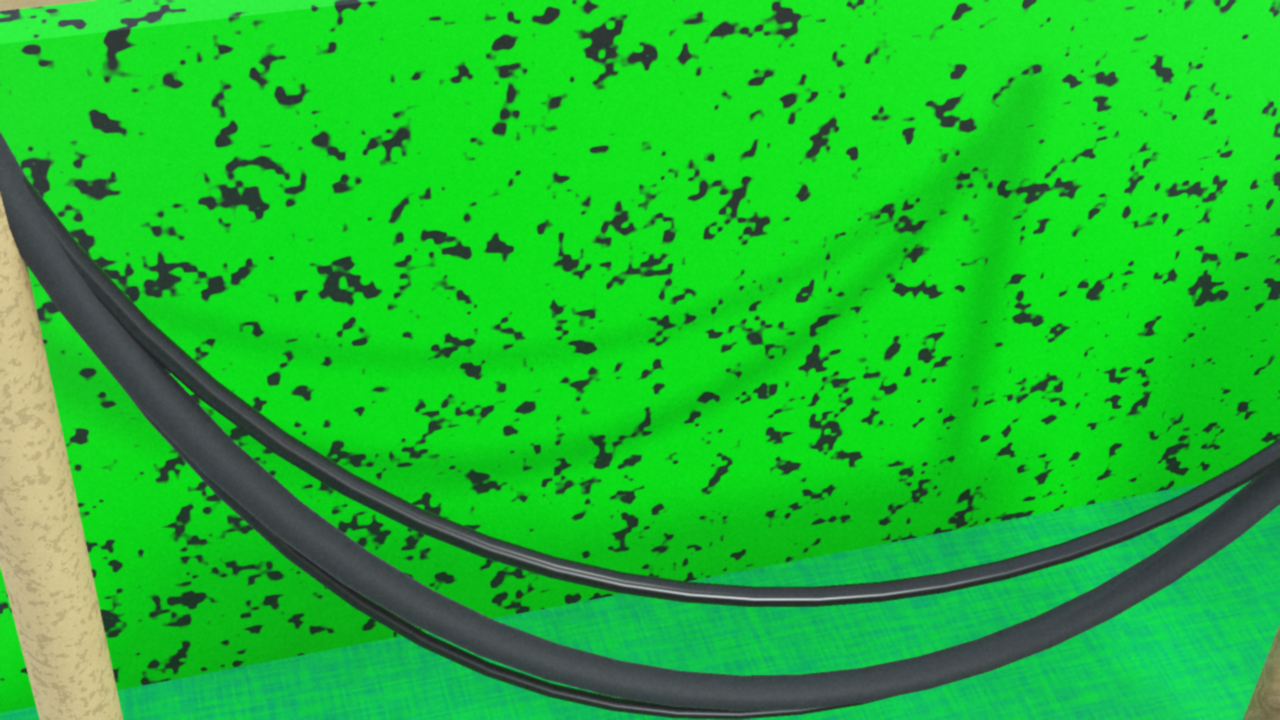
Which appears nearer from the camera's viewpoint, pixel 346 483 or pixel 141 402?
pixel 141 402

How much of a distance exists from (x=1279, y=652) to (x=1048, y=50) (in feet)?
0.787

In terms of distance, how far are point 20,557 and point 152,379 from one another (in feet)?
0.223

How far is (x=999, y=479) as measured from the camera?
91.9cm

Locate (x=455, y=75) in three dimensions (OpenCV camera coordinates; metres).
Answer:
(-0.064, -0.099, 0.688)

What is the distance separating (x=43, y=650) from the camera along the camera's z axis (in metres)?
0.563

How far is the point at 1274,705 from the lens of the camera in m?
0.723

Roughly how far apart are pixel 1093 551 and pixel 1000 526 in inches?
11.56

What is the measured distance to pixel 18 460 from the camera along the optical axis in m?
0.513

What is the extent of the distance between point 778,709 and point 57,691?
234mm

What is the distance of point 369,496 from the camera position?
1.840 feet

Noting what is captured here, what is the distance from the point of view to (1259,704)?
2.387 ft

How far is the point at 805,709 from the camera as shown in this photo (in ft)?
2.206

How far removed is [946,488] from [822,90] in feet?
0.812

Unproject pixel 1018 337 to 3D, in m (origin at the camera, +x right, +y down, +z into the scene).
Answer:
(0.164, -0.010, 0.859)

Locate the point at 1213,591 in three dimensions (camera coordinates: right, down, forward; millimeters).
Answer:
(265, 107, 912)

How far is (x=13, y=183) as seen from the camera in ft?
1.530

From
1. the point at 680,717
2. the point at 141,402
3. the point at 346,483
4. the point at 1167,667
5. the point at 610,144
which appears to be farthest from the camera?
the point at 1167,667

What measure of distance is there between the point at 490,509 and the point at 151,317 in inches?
7.14

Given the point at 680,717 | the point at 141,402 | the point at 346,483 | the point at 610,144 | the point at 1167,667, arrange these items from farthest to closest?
the point at 1167,667 → the point at 610,144 → the point at 680,717 → the point at 346,483 → the point at 141,402

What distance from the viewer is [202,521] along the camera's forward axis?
2.603ft

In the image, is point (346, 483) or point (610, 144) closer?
point (346, 483)
